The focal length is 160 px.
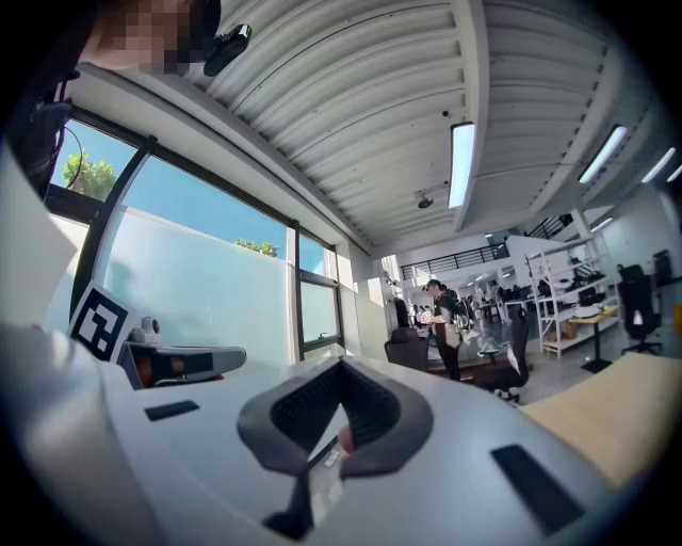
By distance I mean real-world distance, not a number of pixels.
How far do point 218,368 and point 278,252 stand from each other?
65.38 inches

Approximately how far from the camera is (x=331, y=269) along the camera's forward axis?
2.50m

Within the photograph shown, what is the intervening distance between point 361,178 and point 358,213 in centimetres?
68.5

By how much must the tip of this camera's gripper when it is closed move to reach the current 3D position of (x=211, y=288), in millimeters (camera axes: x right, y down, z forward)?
(-944, 38, 868)

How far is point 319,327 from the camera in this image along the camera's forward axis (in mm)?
1944

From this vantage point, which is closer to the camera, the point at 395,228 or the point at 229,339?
the point at 229,339

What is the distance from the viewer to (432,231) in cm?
283.2

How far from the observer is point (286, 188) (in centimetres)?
140.1

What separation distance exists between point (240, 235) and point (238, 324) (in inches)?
30.52

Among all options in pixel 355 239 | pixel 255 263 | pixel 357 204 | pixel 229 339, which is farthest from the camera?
pixel 355 239

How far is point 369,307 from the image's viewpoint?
7.086ft

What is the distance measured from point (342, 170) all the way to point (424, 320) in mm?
2120

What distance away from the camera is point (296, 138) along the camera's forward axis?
110.7 centimetres

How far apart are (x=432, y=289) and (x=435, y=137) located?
1.78m

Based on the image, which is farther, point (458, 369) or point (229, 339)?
point (458, 369)

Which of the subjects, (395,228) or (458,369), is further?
(395,228)

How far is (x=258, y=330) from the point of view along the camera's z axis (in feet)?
4.13

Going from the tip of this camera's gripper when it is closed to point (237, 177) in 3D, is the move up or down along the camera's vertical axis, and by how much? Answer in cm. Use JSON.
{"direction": "up", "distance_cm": 90.5}

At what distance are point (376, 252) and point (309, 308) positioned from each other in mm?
2106

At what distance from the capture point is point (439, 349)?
1813mm

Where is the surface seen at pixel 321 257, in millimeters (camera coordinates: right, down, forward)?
(-322, -280, 2416)

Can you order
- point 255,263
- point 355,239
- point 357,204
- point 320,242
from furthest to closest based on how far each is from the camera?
1. point 355,239
2. point 320,242
3. point 357,204
4. point 255,263

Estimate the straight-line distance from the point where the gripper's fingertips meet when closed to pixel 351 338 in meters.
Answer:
2.25

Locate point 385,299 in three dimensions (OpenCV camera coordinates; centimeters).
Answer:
(59.2, 32.2, 216.7)

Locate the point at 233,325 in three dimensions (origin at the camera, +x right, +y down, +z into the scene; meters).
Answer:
(-0.840, 0.386, 1.076)

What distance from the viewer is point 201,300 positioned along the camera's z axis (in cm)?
89.5

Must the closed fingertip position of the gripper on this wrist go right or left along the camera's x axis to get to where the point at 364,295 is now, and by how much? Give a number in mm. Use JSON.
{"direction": "right", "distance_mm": 324}
